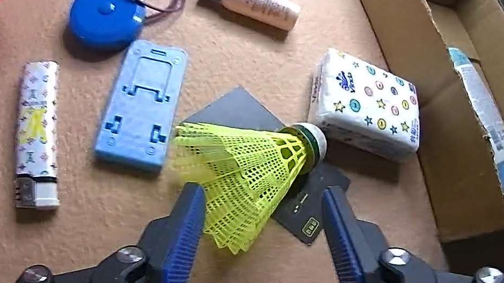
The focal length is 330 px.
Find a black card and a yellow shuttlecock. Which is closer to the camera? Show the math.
Black card: at (306, 210), depth ≈ 18.0 cm
Yellow shuttlecock: at (250, 163), depth ≈ 14.8 cm
Depths: 14.8 < 18.0
Closer to the camera: yellow shuttlecock
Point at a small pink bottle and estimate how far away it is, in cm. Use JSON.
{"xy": [256, 2], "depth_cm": 22.0}
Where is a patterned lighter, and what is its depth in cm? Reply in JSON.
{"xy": [35, 125], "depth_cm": 14.0}
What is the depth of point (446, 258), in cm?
19.6
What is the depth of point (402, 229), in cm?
19.6
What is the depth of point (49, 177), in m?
0.134
